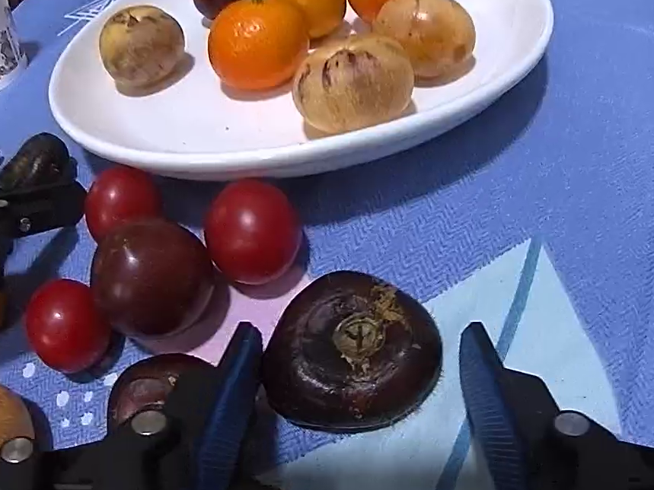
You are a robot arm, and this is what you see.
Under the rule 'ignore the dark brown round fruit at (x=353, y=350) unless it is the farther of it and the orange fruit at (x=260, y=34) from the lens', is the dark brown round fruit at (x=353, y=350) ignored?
Yes.
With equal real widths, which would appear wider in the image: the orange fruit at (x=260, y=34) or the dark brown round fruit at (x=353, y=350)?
The dark brown round fruit.
